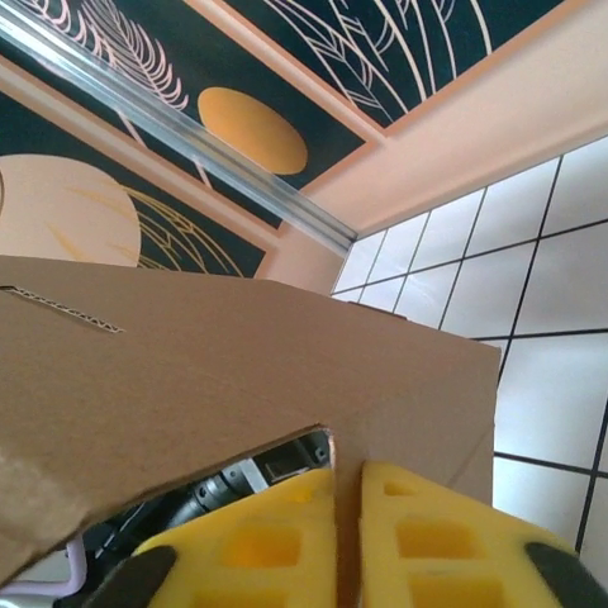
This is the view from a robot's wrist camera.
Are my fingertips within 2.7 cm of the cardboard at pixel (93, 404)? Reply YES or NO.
NO
